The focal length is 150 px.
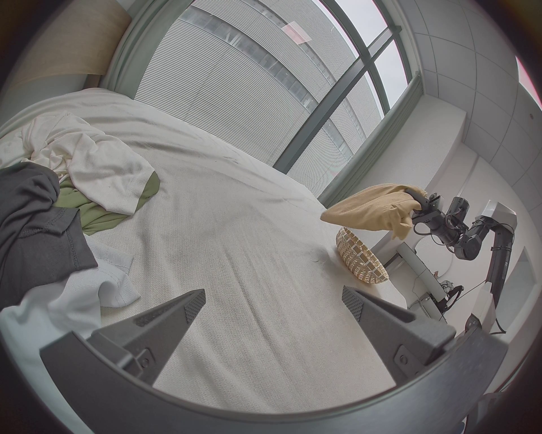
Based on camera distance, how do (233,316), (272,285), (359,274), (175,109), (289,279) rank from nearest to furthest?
(233,316), (272,285), (289,279), (359,274), (175,109)

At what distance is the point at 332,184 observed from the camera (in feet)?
5.64

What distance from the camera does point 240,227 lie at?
0.29m

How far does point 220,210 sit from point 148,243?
0.16m

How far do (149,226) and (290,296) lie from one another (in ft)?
0.79

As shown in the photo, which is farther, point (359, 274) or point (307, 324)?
point (359, 274)

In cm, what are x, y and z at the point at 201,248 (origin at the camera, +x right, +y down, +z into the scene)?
(-9.9, 4.5, 19.8)

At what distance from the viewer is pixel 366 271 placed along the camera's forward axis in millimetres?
405

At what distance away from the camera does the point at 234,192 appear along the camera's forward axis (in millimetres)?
387

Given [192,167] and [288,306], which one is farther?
[192,167]

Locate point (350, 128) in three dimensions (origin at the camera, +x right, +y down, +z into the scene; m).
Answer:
(0.892, -0.983, 1.346)

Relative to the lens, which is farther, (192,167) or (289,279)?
(192,167)

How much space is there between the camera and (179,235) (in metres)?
0.19

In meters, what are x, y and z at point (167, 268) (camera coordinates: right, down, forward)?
(-0.120, 0.060, 0.144)

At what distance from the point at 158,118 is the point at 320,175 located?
1.59 meters

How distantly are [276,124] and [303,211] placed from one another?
3.039 ft

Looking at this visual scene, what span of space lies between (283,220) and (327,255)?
0.604 feet

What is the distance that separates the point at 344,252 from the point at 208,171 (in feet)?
1.67

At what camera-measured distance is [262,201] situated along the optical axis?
0.46m

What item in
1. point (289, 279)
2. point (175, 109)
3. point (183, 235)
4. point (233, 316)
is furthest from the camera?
point (175, 109)

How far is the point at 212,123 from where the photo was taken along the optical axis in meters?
0.94

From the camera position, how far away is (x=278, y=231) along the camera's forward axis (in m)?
0.38

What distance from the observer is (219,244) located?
22.5 cm
